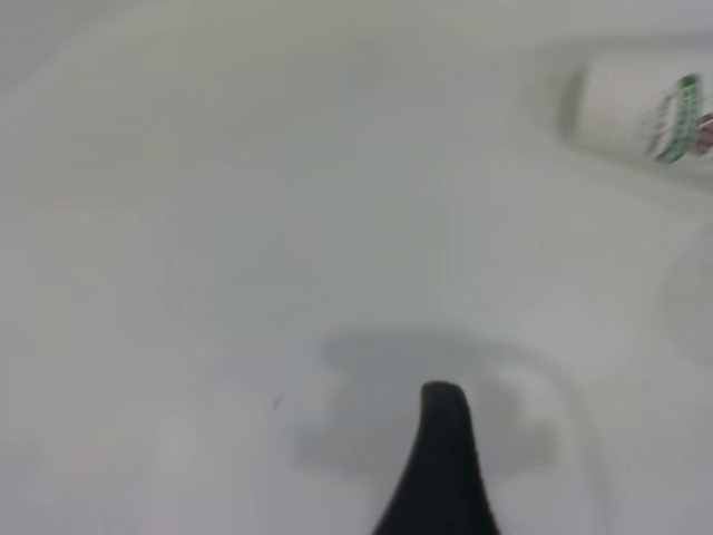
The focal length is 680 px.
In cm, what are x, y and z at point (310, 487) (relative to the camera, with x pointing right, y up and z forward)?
(-3.7, -14.4, 46.6)

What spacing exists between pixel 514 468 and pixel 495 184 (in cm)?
19.3

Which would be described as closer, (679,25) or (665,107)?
(665,107)

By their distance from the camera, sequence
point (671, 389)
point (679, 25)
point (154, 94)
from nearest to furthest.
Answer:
point (671, 389), point (679, 25), point (154, 94)

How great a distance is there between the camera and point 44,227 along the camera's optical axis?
20.63 inches

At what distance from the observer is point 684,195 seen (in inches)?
18.10

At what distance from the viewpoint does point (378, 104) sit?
1.643 feet

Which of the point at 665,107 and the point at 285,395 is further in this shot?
the point at 285,395

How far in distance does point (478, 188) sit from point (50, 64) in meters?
0.35

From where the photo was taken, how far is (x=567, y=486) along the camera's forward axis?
442mm

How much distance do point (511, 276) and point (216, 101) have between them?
25.6 centimetres

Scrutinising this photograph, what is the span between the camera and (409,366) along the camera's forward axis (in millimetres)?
469

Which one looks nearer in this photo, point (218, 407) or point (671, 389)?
point (671, 389)

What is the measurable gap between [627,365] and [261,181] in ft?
0.93

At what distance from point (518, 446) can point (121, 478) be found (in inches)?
10.88

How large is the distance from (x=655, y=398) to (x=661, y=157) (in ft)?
0.50

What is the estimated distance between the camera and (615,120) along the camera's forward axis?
43.4 centimetres

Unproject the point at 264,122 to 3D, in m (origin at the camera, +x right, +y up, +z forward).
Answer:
(-0.074, 0.115, 0.511)

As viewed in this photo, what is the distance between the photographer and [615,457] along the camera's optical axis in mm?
441

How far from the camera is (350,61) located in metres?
0.51

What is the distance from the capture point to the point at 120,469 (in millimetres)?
487

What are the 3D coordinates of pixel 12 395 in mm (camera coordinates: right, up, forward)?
(-259, -88, 508)

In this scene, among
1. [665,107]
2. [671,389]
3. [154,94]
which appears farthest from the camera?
[154,94]
